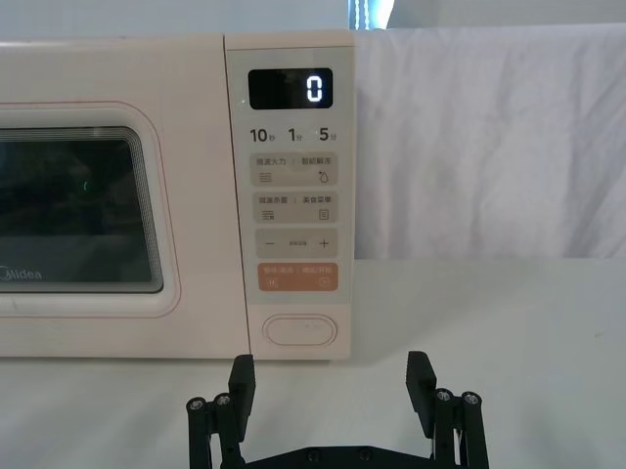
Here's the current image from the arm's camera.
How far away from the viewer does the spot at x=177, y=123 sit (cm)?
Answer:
It's about 25 cm away.
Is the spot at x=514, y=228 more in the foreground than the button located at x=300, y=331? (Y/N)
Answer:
N.
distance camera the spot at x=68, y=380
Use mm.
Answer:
Maybe 305 mm.
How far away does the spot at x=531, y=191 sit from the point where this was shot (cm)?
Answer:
57 cm or so.
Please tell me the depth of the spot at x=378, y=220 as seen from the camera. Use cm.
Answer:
The depth is 60 cm.
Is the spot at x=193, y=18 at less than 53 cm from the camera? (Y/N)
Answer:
N.
